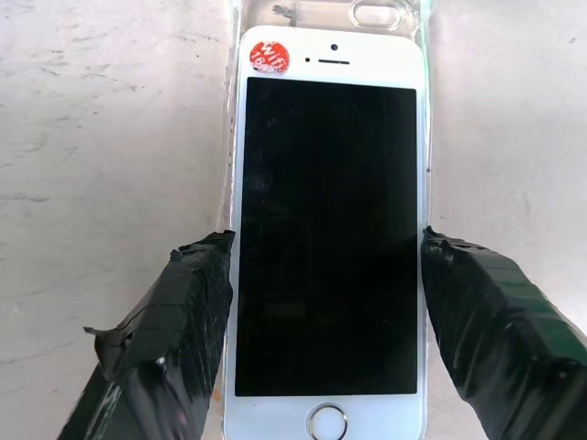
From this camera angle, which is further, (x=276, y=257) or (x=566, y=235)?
(x=566, y=235)

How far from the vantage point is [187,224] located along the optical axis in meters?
0.108

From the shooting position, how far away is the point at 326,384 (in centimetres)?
9.4

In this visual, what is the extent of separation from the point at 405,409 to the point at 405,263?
0.128ft

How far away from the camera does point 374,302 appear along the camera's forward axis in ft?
0.317

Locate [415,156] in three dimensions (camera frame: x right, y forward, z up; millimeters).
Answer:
(36, 103, 18)

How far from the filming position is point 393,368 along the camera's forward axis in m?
0.096

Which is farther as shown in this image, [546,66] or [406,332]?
[546,66]

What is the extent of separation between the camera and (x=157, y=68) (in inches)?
4.28

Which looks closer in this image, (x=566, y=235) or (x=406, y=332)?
(x=406, y=332)

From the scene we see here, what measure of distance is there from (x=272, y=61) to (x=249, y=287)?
0.205ft

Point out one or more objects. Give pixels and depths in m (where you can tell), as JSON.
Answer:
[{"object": "clear plastic phone case", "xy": [380, 12]}, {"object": "white smartphone", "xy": [325, 229], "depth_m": 0.098}]

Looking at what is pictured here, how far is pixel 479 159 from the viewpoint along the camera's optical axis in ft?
0.384

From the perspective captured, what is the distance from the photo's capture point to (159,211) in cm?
10.7

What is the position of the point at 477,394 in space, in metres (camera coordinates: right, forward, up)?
(0.036, 0.069, -0.034)

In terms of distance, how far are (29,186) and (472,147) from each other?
0.136m

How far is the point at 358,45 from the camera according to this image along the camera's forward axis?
0.342 ft

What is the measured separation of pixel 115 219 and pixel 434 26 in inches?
4.63
